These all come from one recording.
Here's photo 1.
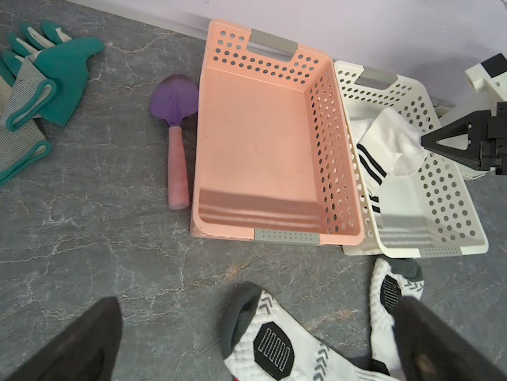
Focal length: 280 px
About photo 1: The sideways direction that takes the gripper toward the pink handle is left.
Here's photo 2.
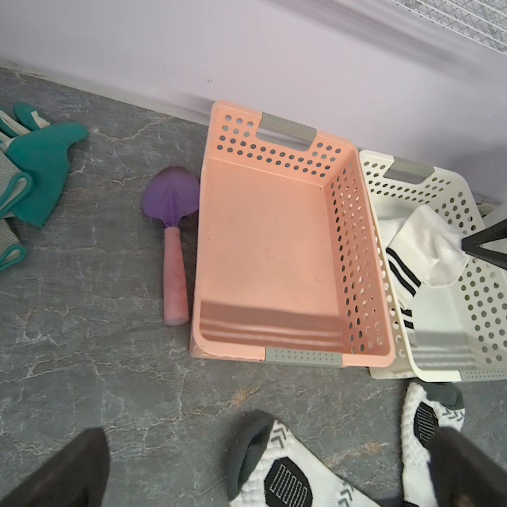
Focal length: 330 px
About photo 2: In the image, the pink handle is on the left.
